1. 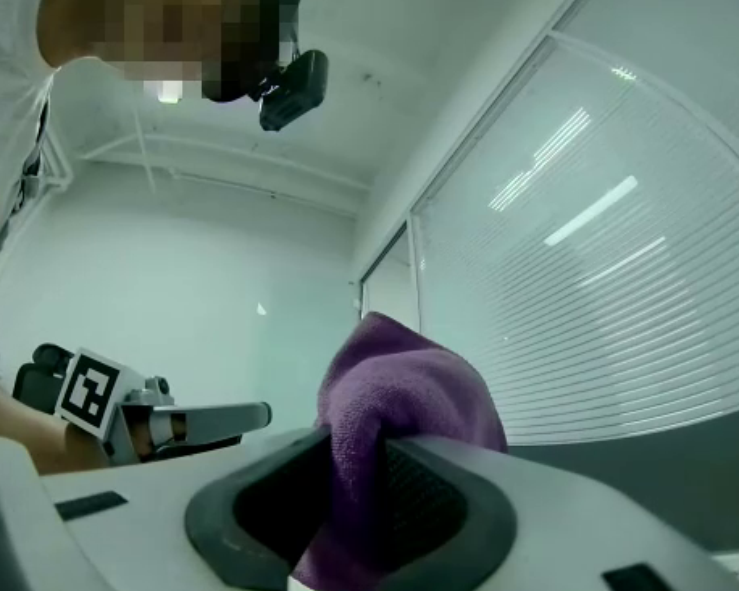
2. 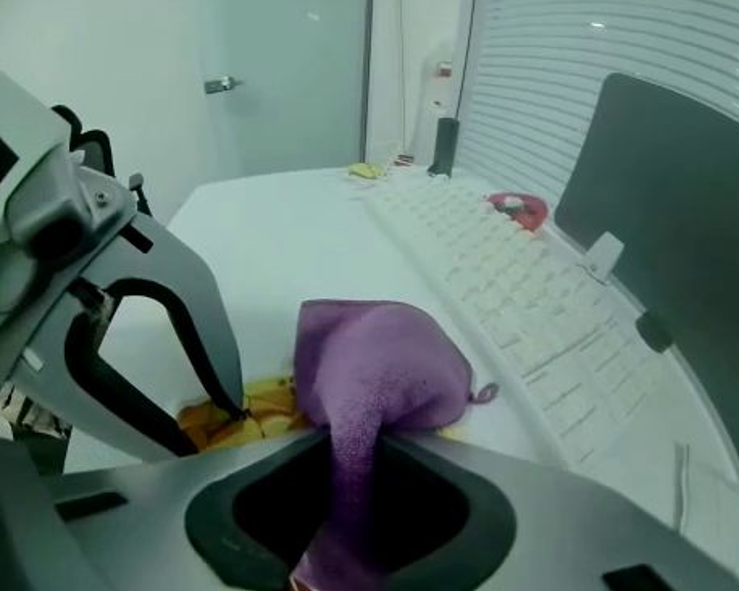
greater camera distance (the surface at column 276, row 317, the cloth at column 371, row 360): surface at column 276, row 317
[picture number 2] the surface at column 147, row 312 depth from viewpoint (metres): 0.18
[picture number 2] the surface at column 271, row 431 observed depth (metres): 0.12
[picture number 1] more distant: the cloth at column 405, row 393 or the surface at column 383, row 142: surface at column 383, row 142
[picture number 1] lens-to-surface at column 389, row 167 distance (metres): 2.23
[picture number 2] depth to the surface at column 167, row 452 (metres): 0.08
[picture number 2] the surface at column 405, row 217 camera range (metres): 0.27
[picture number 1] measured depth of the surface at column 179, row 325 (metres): 1.74
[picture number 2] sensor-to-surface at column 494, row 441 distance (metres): 0.13
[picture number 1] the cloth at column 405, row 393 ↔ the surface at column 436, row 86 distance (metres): 2.32
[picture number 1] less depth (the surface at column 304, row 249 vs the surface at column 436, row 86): surface at column 436, row 86
